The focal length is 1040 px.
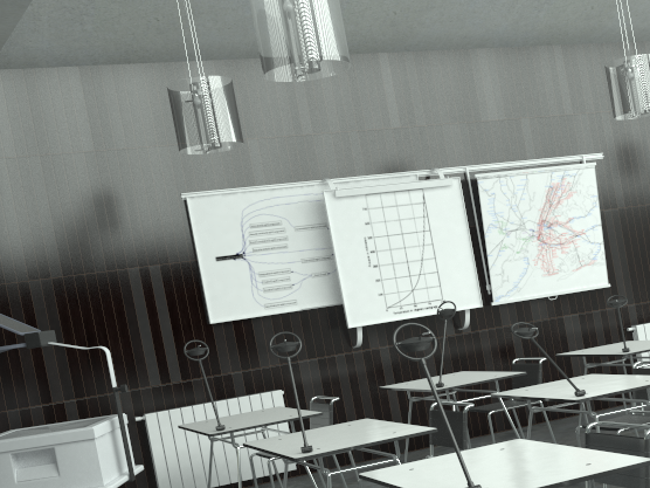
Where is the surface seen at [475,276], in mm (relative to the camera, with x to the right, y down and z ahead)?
(1228, 266, 8415)

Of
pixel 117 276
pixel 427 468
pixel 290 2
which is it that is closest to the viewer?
pixel 427 468

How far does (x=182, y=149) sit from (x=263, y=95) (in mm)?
2544

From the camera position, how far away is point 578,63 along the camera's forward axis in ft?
30.5

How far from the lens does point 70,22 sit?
732 centimetres

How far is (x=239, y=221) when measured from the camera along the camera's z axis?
801 cm

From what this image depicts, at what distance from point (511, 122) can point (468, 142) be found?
47 centimetres

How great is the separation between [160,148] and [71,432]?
12.5ft

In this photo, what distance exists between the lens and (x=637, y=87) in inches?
267

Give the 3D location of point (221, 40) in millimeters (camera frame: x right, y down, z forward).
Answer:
(-759, -1503, 7940)

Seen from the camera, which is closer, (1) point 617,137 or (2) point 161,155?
(2) point 161,155

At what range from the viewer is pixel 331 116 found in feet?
27.7

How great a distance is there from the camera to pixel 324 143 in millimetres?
8376

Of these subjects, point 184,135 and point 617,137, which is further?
point 617,137

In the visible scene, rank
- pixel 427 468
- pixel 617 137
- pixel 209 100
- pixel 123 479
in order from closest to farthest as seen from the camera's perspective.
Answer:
pixel 427 468 → pixel 123 479 → pixel 209 100 → pixel 617 137

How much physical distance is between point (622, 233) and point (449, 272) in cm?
192

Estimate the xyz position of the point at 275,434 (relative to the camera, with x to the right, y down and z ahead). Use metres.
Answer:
(-0.38, 1.45, 7.87)

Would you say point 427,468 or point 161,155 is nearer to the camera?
point 427,468

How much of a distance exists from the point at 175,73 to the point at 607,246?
4.01 meters

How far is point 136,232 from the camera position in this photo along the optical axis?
7784mm

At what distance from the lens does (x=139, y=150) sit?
7877 mm

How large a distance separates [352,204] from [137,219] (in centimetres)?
163

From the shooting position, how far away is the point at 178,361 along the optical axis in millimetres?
7771
